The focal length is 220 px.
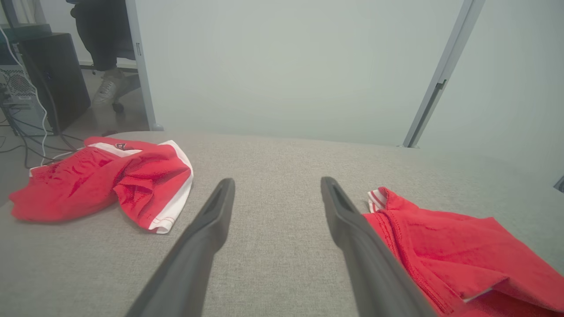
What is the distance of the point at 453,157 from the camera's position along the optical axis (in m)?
0.52

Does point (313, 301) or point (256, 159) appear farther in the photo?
point (256, 159)

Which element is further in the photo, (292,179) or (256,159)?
(256,159)

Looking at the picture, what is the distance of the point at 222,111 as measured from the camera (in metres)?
0.79

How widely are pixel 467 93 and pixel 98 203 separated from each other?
1.11m

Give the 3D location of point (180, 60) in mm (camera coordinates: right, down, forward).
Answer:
(-324, -350, 686)

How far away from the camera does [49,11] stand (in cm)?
190.9

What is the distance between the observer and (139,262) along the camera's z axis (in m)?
0.22

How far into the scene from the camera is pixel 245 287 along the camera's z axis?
0.21m

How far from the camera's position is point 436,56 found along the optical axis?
0.71m

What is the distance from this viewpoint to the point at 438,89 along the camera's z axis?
77.2cm

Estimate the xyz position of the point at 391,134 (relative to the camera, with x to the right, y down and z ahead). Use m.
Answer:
(0.444, -0.138, 0.868)

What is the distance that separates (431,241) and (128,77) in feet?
6.41

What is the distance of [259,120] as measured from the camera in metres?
0.81

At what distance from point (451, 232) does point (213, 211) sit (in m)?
0.28

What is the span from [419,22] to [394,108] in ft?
0.91

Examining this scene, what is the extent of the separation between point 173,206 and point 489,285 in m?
0.34

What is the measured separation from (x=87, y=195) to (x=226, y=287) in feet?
0.65

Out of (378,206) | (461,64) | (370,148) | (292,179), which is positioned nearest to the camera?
(378,206)

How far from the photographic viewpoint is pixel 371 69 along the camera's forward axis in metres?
0.72

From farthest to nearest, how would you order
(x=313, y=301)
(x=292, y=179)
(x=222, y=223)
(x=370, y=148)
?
(x=370, y=148), (x=292, y=179), (x=313, y=301), (x=222, y=223)

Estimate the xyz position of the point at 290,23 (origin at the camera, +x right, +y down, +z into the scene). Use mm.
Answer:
(25, -439, 640)

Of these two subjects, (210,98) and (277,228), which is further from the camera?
(210,98)
